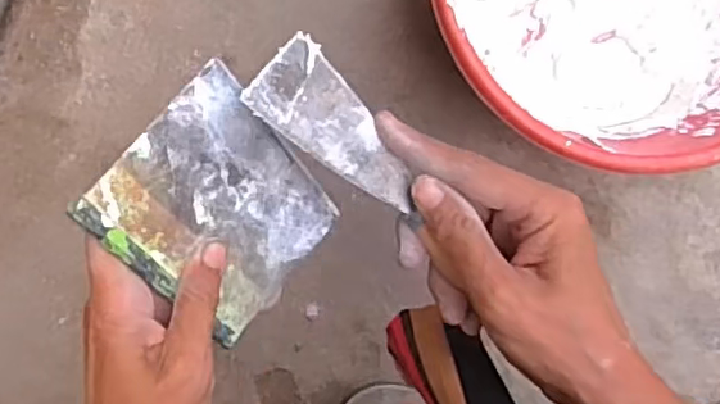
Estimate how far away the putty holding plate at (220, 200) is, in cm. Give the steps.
Endpoints: (281, 139), (145, 284)
Actual size ≈ 9.2 cm
Apparent size = √((281 − 145)² + (284 − 139)²) = 199 px
Focal length ≈ 760 px
Depth = focal length × actual size / apparent size = 760 × 9.2 / 199 = 35.1 cm
